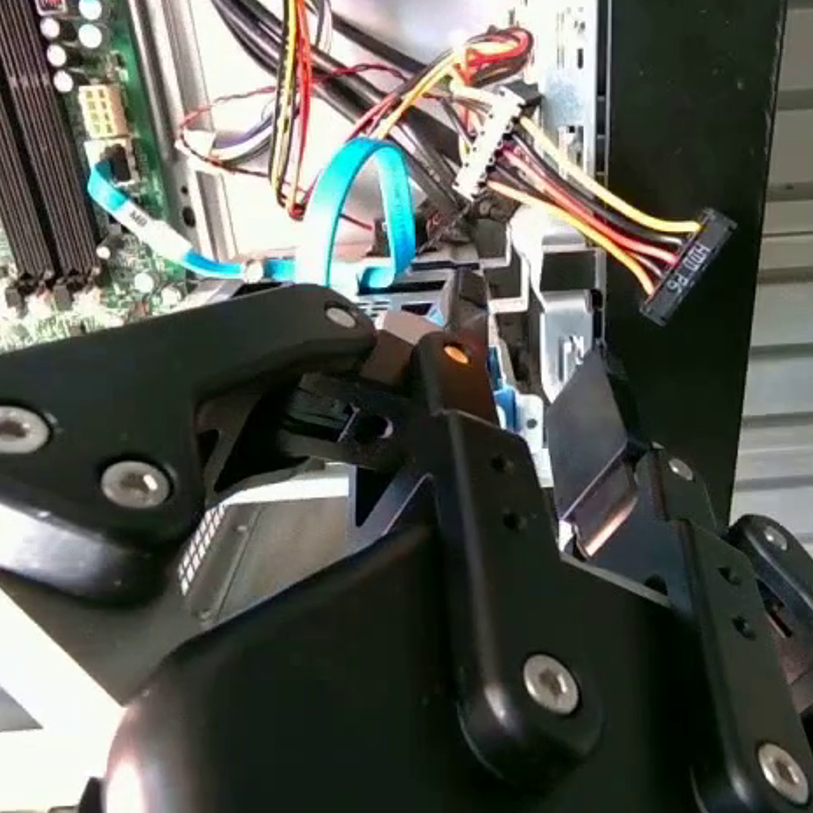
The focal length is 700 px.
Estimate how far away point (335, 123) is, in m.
0.28
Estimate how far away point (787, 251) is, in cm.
33.3
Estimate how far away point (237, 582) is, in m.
0.25
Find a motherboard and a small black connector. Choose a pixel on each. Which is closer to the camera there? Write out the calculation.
Motherboard: at (28, 93), depth ≈ 26.9 cm
Small black connector: at (699, 251), depth ≈ 13.7 cm
Comparison: 13.7 < 26.9
Closer: small black connector
